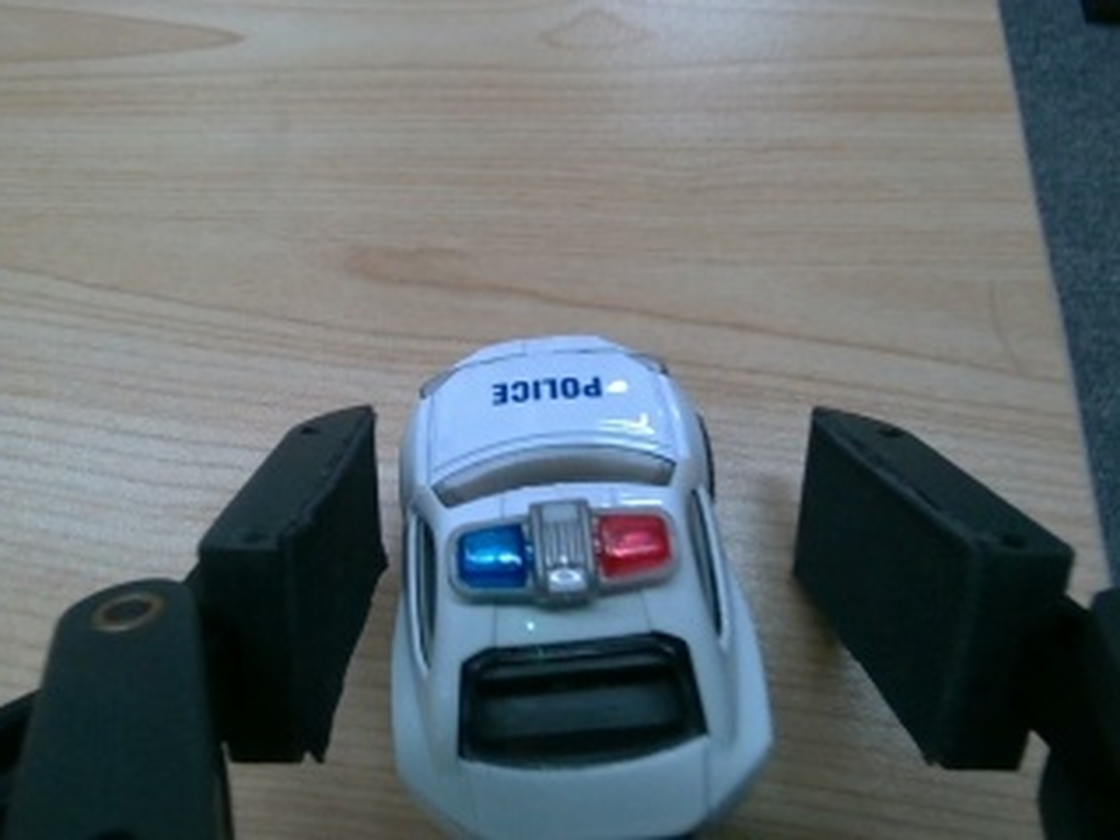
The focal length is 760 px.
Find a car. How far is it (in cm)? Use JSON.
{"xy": [582, 712], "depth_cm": 6.9}
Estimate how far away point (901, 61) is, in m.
0.143
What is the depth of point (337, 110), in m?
0.147
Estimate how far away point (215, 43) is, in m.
0.156
